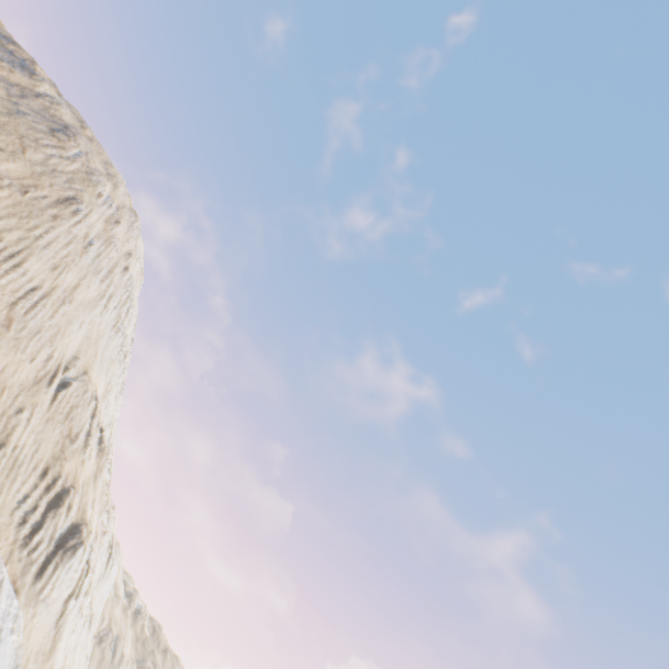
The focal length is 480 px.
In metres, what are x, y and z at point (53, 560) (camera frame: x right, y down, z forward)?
(-22.79, 17.32, 39.83)

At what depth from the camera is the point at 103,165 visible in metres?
73.5

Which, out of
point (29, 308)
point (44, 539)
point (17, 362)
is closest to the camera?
point (44, 539)

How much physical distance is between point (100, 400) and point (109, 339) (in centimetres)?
923

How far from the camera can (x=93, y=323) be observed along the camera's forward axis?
61524 mm

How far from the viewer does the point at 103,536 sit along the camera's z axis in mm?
54944

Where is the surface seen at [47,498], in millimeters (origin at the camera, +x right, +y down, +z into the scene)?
(-24717, 13265, 41755)

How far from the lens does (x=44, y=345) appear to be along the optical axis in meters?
47.6

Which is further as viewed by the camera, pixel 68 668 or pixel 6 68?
pixel 6 68

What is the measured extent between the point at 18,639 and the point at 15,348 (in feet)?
103

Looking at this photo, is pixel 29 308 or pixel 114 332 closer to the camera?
pixel 29 308

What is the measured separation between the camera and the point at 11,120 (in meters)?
50.4

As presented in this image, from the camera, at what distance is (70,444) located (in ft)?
160

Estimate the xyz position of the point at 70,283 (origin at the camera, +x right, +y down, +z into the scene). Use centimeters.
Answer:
(-3135, -623, 5475)

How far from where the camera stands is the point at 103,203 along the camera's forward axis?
6611 cm

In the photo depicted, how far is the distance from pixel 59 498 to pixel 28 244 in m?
24.0

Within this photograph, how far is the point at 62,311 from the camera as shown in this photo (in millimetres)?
52063

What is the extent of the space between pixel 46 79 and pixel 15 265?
4329 cm

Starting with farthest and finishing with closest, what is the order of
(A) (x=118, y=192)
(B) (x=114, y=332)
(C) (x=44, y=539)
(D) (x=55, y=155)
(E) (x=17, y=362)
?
(A) (x=118, y=192) > (B) (x=114, y=332) > (D) (x=55, y=155) > (E) (x=17, y=362) > (C) (x=44, y=539)

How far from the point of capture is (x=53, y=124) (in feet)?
198

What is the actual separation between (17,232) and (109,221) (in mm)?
23679

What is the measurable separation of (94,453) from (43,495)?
13003mm

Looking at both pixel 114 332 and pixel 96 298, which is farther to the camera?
pixel 114 332
